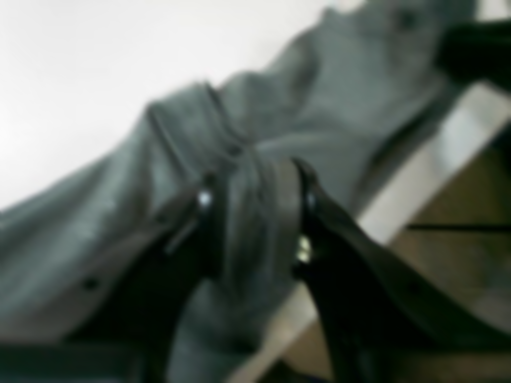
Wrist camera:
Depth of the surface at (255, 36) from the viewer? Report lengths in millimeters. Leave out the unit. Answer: 182
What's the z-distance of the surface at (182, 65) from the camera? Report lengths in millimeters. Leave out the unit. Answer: 166
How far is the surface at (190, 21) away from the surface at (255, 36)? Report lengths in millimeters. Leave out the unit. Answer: 41
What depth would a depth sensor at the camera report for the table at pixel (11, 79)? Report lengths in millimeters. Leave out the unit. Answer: 136
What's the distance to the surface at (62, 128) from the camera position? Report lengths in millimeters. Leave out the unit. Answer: 143
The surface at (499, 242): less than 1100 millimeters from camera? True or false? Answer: false
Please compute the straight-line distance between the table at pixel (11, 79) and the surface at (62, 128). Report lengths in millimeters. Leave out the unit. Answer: 30
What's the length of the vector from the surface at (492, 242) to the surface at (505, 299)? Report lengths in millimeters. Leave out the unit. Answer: 266
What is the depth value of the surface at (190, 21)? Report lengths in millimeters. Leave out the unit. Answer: 170
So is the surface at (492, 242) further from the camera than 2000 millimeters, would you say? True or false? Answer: false
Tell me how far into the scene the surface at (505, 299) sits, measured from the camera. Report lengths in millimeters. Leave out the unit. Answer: 1319
